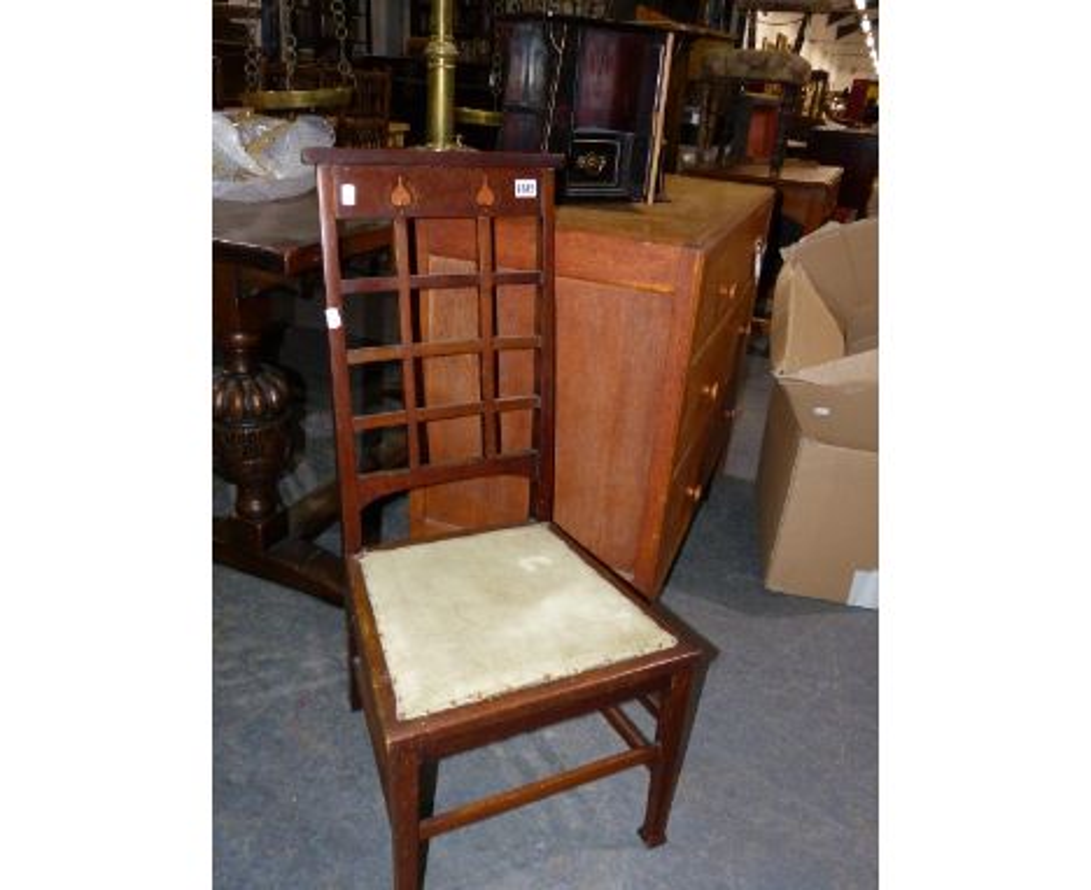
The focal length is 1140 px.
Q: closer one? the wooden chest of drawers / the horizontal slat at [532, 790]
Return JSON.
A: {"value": "horizontal slat"}
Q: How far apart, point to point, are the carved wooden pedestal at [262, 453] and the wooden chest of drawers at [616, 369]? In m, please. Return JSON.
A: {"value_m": 0.72}
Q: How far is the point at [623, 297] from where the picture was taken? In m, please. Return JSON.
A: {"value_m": 1.77}
